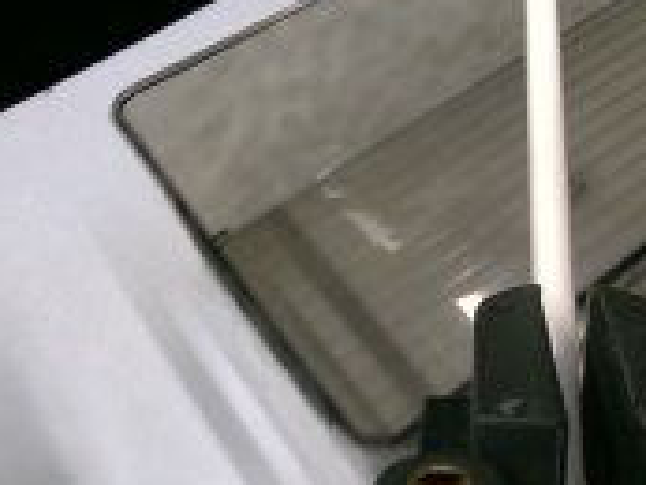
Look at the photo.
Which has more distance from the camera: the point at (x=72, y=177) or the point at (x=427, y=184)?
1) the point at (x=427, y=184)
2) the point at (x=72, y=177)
2
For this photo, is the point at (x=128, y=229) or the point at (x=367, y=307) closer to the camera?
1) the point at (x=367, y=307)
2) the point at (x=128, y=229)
1
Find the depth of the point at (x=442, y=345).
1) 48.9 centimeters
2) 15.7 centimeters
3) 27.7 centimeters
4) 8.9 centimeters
3
